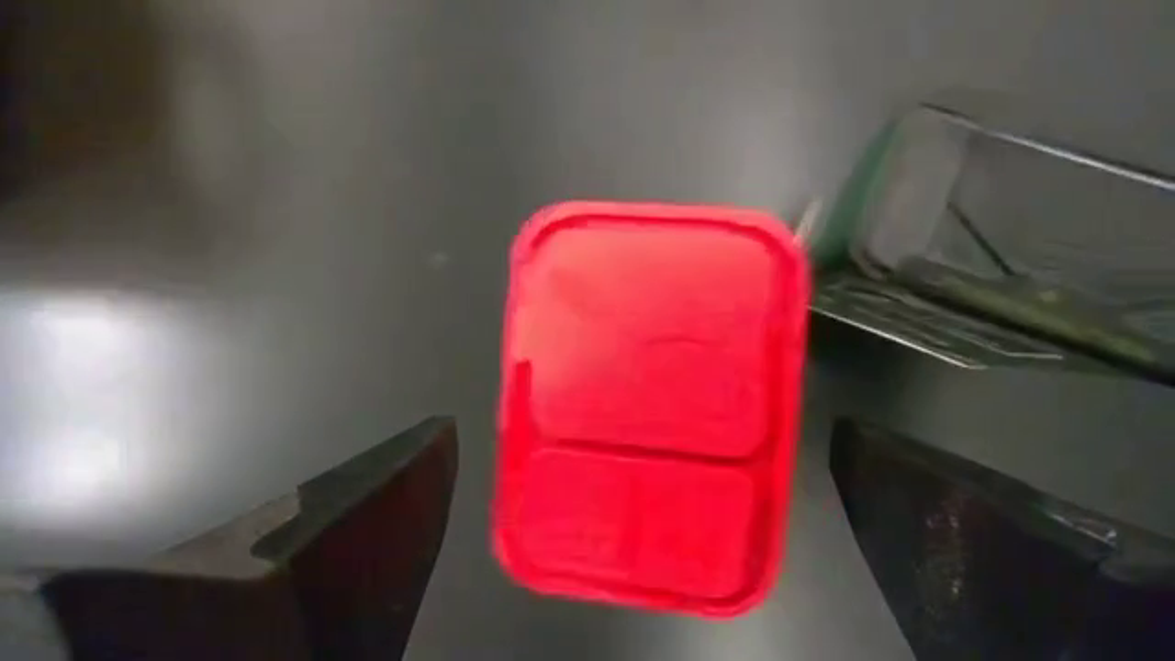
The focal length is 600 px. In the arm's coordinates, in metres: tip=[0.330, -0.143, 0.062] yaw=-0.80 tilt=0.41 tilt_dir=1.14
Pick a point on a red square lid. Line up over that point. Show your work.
Red square lid: at (654, 404)
Spot straight below the gripper: (647, 440)
Gap right in the picture ≈ 0.003 m
Gap up in the picture ≈ 0.007 m
Picture right, in the arm's axes = (cos(yaw), sin(yaw)) = (cos(-0.80), sin(-0.80)) = (0.697, -0.717)
Picture up, in the arm's axes = (-sin(yaw), cos(yaw)) = (0.717, 0.697)
Move = gap right × picture right + gap up × picture up = 0.003 × (0.697, -0.717) + 0.007 × (0.717, 0.697) = (0.007, 0.003) m
Goal = tip + move = (0.330, -0.143) + (0.007, 0.003) = (0.337, -0.140) m
Length of the move = √(0.007² + 0.003²) = 0.008 m
Lined up before moving (within 0.02 m)? 0.008 < 0.02, so yes
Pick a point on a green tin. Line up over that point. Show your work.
Green tin: at (994, 239)
Spot straight below the gripper: (647, 440)
Gap right in the picture ≈ 0.090 m
Gap up in the picture ≈ 0.047 m
Picture right, in the arm's axes = (cos(yaw), sin(yaw)) = (cos(-0.80), sin(-0.80)) = (0.697, -0.717)
Picture up, in the arm's axes = (-sin(yaw), cos(yaw)) = (0.717, 0.697)
Move = gap right × picture right + gap up × picture up = 0.090 × (0.697, -0.717) + 0.047 × (0.717, 0.697) = (0.096, -0.032) m
Goal = tip + move = (0.330, -0.143) + (0.096, -0.032) = (0.426, -0.175) m
Length of the move = √(0.096² + (-0.032)²) = 0.101 m
Lined up before moving (within 0.02 m)? 0.101 ≥ 0.02, so no
